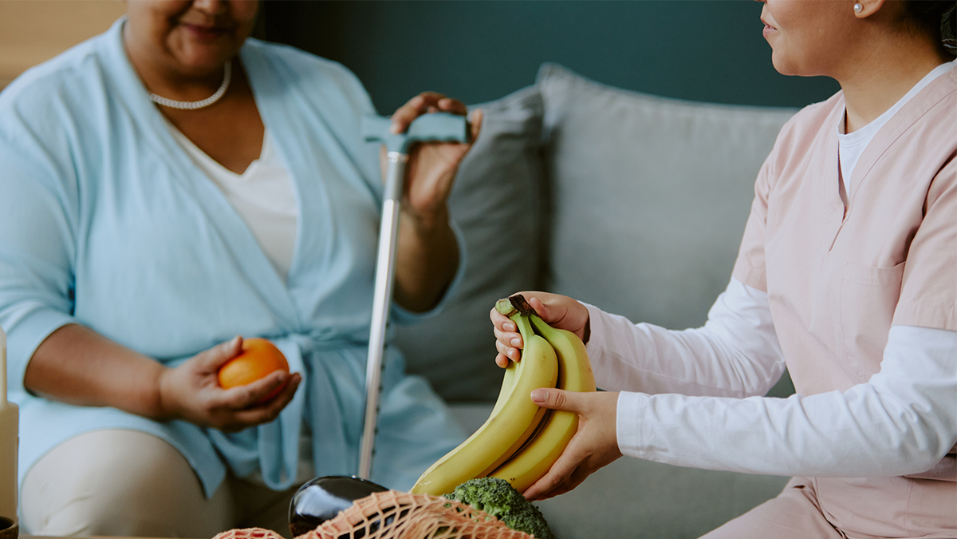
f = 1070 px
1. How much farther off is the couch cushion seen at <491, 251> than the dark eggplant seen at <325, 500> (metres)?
~1.1 m
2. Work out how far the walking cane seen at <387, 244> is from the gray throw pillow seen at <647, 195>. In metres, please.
~0.6 m
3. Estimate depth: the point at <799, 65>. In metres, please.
~1.3 m
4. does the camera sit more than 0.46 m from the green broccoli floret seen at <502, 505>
yes
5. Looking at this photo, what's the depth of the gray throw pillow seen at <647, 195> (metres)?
~2.2 m
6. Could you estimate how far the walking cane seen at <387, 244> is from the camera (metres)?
~1.8 m
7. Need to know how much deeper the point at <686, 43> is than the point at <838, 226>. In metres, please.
~1.2 m
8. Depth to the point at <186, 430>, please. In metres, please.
~1.7 m
